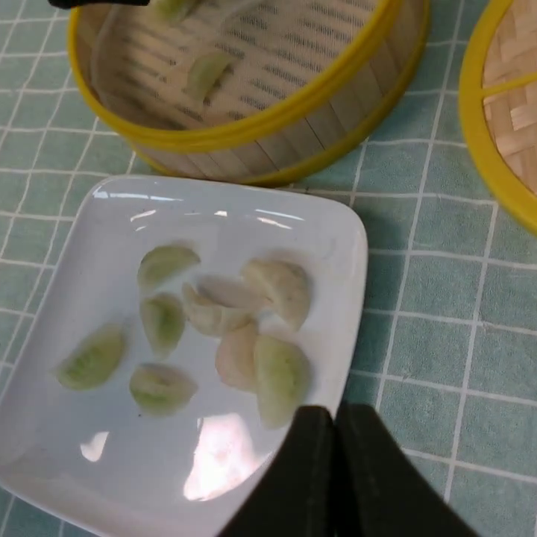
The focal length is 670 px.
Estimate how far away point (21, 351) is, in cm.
48.5
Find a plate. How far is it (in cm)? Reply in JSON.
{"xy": [143, 476], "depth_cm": 43.9}
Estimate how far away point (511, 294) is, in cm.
39.5
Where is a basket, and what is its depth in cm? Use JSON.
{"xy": [306, 99], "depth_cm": 41.5}
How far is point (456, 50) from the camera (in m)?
0.467
